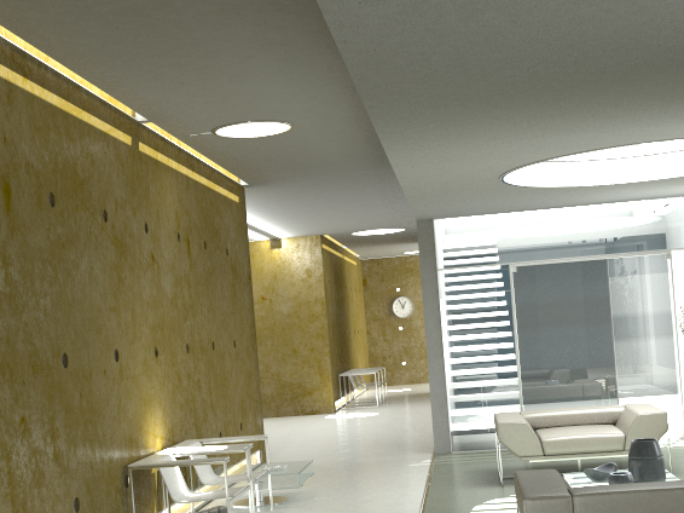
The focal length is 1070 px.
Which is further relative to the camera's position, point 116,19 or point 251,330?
point 251,330

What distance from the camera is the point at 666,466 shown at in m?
9.93

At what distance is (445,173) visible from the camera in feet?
28.8

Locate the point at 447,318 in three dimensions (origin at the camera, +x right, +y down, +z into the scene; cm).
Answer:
(122, 72, 1234)

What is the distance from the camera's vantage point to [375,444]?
541 inches

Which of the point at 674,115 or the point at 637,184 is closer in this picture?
the point at 674,115

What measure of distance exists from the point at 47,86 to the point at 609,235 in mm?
7311

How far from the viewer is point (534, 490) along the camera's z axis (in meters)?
5.59

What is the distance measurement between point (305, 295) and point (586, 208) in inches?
329

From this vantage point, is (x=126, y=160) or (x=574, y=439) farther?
(x=574, y=439)

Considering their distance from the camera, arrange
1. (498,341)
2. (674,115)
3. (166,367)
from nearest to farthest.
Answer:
(674,115)
(166,367)
(498,341)

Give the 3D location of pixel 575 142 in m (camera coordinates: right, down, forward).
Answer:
(1.66, -0.81, 7.73)

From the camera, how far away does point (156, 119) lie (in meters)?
8.64

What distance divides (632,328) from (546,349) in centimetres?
97

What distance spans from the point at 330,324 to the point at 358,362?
4.79 m

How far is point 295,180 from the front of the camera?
12700 millimetres

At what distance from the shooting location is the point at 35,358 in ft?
20.2

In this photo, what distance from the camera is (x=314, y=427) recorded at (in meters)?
16.9

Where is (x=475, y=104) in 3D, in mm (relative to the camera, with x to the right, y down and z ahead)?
(747, -845, 6108)

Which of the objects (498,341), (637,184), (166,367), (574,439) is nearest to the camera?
(166,367)

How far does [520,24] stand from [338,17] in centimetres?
82

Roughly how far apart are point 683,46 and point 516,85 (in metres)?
0.88

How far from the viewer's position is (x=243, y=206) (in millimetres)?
12777
